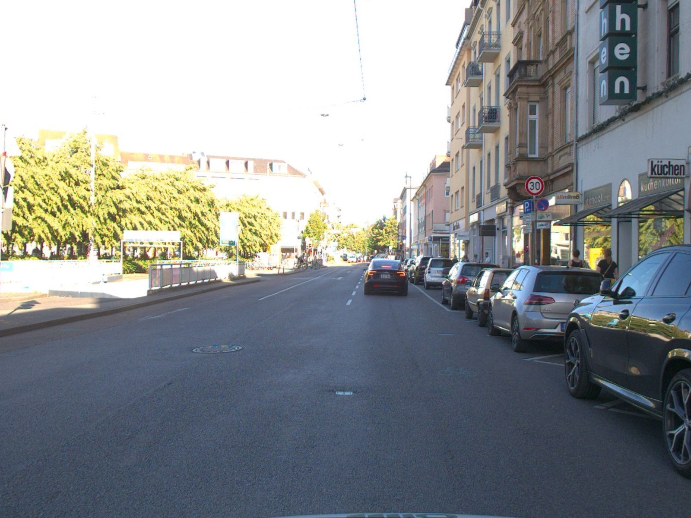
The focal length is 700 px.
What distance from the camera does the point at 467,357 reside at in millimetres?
10599

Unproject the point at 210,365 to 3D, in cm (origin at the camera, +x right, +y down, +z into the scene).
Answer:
(-184, 139, 960)

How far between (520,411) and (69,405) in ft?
14.8

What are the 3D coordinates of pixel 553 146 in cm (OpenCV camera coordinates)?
(806, -416, 2674)

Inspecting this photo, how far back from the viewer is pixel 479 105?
153 feet

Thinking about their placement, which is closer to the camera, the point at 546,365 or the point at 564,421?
the point at 564,421

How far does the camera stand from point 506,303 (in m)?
13.1

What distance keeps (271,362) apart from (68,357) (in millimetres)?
3170

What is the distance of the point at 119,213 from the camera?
46.4 meters

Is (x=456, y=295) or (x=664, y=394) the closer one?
(x=664, y=394)

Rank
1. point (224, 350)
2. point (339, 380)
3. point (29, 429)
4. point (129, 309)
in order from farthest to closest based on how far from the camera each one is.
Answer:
point (129, 309) → point (224, 350) → point (339, 380) → point (29, 429)

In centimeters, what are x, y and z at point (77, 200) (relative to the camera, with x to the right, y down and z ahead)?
(-1616, -335, 4261)

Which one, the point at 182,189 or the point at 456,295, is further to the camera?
the point at 182,189

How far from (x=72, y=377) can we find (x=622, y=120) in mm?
16176

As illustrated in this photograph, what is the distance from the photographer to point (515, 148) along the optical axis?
29.9 m

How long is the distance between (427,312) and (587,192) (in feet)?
24.1

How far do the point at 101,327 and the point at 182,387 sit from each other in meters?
8.10

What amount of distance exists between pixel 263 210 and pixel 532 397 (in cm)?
6410

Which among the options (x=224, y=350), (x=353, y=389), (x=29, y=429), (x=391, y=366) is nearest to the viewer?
(x=29, y=429)

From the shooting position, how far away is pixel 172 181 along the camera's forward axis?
52761 mm

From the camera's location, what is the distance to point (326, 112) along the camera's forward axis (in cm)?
3434

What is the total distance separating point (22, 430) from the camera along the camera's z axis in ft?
19.7

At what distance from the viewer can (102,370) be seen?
921 centimetres
